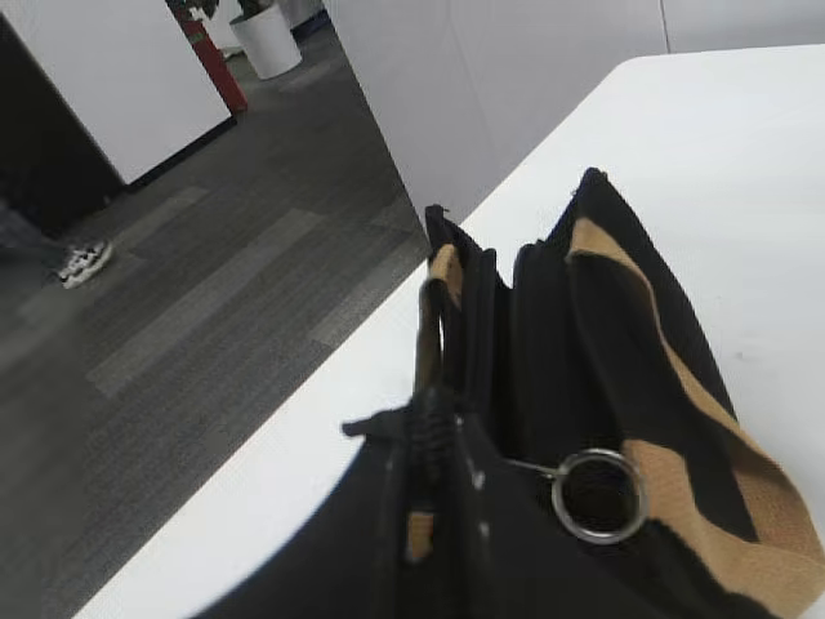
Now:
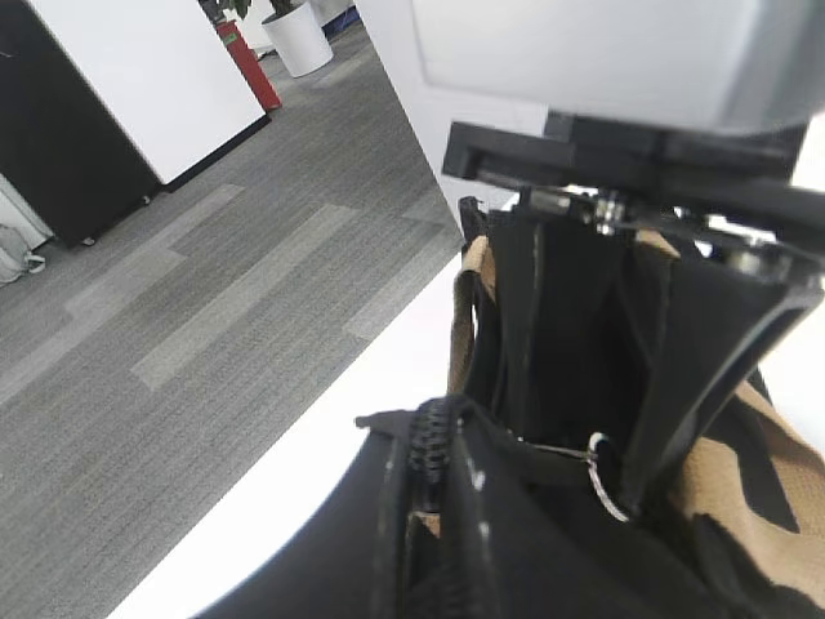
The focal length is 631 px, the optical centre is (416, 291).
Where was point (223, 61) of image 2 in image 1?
[188, 60]
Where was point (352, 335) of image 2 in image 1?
[317, 342]
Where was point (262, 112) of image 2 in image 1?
[228, 114]
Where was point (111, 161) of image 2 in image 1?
[70, 161]
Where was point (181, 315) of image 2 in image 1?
[140, 320]
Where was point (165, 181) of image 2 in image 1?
[126, 181]
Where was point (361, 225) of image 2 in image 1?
[328, 230]
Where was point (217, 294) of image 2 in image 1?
[178, 299]
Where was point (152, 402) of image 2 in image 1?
[108, 410]
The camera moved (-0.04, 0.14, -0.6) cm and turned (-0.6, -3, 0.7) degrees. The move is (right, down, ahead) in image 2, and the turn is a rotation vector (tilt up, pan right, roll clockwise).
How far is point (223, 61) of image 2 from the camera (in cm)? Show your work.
Match in image 1: (188, 60)
Lens distortion: small
Corrected for the turn = (188, 60) rotated by (0.6, 3, -0.7) degrees = (221, 59)
Parallax in x = 221 − 223 = -2 px, too small to triangulate
Depth by eye ≈ 338.5 cm
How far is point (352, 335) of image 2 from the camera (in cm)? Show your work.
Match in image 1: (317, 342)
Lens distortion: small
Corrected for the turn = (317, 342) rotated by (0.6, 3, -0.7) degrees = (351, 336)
Parallax in x = 351 − 352 = -1 px, too small to triangulate
Depth by eye ≈ 168.4 cm
